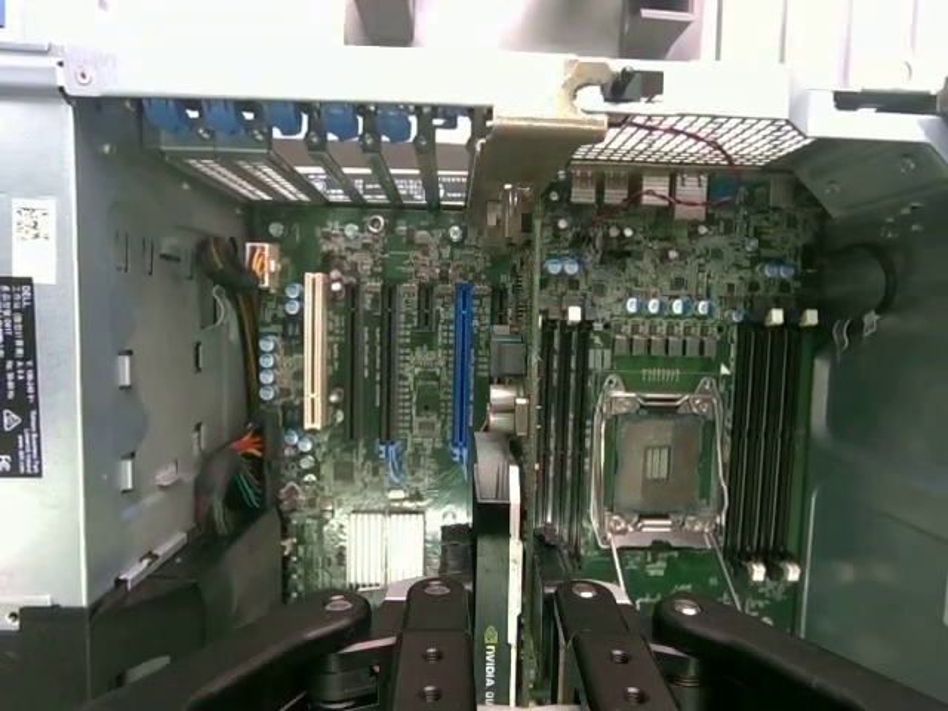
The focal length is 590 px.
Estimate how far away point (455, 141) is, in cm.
21.8
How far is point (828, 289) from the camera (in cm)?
32.8
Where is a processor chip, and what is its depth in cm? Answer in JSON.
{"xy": [656, 477], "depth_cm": 34.1}
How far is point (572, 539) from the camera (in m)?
0.342
